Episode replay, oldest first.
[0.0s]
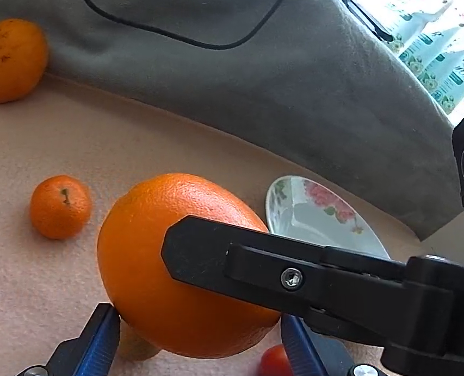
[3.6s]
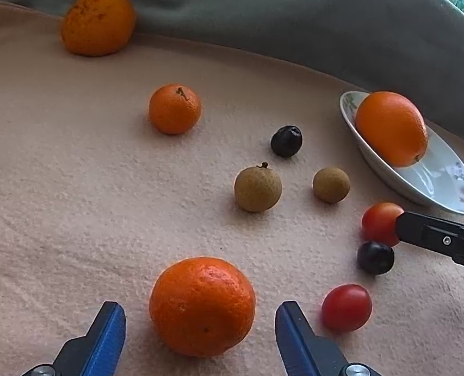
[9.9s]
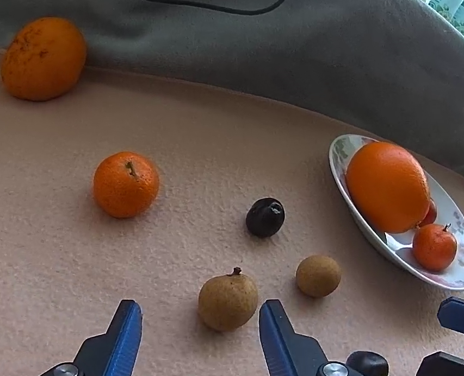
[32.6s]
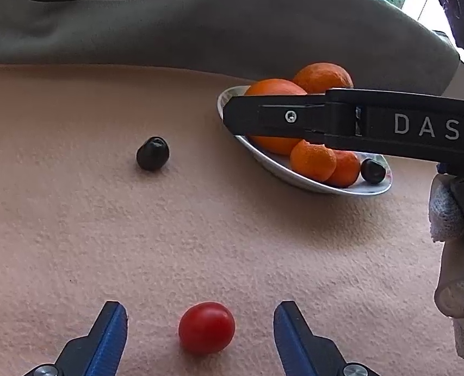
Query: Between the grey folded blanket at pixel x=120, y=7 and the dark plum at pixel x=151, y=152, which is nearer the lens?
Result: The dark plum
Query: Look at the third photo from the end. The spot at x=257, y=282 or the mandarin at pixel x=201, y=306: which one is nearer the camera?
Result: The mandarin at pixel x=201, y=306
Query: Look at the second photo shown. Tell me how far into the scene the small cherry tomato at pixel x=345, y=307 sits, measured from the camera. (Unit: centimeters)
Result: 14.5 centimeters
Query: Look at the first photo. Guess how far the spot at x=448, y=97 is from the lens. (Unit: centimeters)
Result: 55.4 centimeters
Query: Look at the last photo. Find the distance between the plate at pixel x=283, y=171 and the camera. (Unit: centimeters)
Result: 23.8 centimeters
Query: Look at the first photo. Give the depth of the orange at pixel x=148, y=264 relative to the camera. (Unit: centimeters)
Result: 9.8 centimeters
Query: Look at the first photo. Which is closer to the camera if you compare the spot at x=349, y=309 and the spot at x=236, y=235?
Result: The spot at x=349, y=309
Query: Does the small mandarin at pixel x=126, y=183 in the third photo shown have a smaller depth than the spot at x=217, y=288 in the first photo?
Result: Nope
